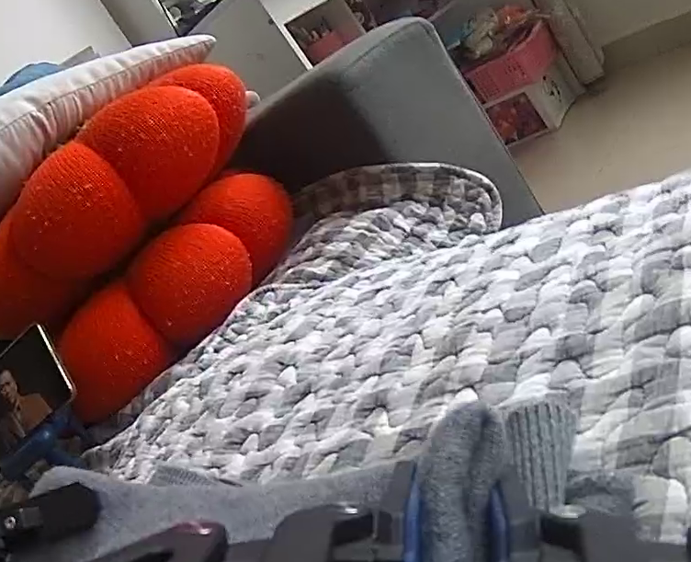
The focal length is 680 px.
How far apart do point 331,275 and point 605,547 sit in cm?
50.2

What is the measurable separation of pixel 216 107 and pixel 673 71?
1.459 m

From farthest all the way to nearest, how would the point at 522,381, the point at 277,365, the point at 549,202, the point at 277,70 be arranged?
the point at 549,202 > the point at 277,70 > the point at 277,365 > the point at 522,381

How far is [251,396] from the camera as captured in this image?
0.386 metres

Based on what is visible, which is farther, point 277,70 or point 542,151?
point 542,151

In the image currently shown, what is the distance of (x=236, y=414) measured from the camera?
380 mm

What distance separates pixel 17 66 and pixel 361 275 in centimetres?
109.5

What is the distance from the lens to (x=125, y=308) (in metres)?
0.592

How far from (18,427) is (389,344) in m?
0.383

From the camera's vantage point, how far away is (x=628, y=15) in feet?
5.965

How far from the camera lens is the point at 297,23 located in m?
1.484

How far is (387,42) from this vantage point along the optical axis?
2.212 feet

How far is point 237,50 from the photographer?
126.6 centimetres

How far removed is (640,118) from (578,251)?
4.692 feet

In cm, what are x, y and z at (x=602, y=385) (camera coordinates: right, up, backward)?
(8.4, -3.4, -21.0)

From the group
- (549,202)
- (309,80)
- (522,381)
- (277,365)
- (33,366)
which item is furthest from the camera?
(549,202)

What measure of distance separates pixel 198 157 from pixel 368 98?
17.3 centimetres

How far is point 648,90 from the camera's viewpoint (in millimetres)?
1648

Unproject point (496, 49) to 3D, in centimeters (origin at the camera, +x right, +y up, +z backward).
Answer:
(40.6, 65.2, -179.6)

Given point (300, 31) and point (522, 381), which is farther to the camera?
point (300, 31)

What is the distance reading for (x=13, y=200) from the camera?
0.630 metres

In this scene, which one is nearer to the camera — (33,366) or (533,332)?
(533,332)

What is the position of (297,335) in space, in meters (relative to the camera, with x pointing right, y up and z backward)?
(-0.030, -0.033, -0.421)
